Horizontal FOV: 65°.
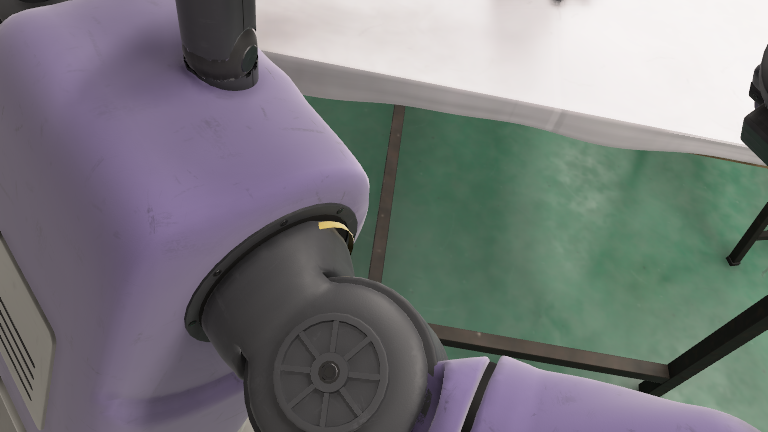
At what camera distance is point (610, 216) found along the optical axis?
1478 mm

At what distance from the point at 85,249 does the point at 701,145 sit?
1.789 ft

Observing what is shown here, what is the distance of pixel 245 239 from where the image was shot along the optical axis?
290mm

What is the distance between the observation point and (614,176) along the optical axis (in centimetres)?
155.6

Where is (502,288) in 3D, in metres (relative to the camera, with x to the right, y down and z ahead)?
(0.257, 0.157, 1.317)

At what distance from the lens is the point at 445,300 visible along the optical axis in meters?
1.28

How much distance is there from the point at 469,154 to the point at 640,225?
0.45 m

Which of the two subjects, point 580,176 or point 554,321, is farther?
point 580,176

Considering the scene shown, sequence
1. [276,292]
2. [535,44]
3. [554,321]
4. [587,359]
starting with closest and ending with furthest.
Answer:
1. [276,292]
2. [535,44]
3. [587,359]
4. [554,321]

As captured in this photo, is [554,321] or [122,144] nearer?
[122,144]

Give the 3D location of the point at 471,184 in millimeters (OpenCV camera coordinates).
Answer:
(212, -76, 1470)

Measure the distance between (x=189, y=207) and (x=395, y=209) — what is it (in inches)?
44.71

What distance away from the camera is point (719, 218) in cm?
152.7

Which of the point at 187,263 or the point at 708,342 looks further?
the point at 708,342

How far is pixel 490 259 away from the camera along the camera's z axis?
1355mm

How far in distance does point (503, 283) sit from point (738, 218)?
2.245 ft

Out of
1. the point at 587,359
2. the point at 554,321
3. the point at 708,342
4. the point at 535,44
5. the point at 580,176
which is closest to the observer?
the point at 535,44

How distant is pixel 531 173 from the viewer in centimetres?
151.9

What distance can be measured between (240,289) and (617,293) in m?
1.22

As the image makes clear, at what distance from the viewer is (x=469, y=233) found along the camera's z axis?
1387mm

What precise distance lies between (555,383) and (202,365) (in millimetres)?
210

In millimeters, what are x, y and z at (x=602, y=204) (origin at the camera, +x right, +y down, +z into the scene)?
(537, -28, 1496)

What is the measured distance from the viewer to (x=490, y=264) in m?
1.35
